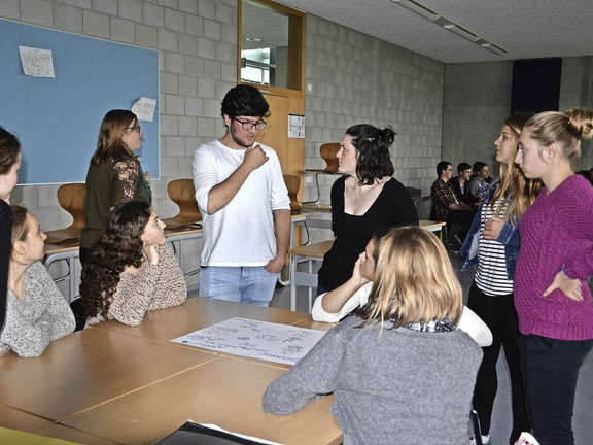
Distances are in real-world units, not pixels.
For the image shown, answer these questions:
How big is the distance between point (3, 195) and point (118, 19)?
3952mm

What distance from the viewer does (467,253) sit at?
2595 mm

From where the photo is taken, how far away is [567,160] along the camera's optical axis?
1952 millimetres

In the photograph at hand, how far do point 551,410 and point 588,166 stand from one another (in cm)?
932

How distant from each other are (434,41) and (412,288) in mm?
8513

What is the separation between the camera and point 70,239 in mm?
4176

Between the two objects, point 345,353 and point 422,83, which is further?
point 422,83

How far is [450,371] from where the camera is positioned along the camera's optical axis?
1.30 m

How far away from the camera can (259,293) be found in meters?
2.61

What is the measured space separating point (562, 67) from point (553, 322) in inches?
377

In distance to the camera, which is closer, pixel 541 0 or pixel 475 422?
pixel 475 422

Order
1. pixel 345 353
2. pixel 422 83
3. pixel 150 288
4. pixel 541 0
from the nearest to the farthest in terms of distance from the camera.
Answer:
pixel 345 353 → pixel 150 288 → pixel 541 0 → pixel 422 83

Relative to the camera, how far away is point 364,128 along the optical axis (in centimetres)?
248

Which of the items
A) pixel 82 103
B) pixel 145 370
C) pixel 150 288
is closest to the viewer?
pixel 145 370

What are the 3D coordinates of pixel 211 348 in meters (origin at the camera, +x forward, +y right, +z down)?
(1.92, -0.26, 0.39)

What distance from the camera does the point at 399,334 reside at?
4.32 feet

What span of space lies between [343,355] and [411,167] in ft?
30.3

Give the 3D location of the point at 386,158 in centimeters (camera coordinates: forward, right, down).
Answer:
(248, 36, -25)

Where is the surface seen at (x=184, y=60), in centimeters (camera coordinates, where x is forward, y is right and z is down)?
(576, -103, -150)

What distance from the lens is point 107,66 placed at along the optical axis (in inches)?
198

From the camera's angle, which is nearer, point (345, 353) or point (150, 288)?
point (345, 353)

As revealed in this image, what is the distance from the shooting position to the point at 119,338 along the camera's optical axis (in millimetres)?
2026

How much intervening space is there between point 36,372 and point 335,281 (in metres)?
1.21
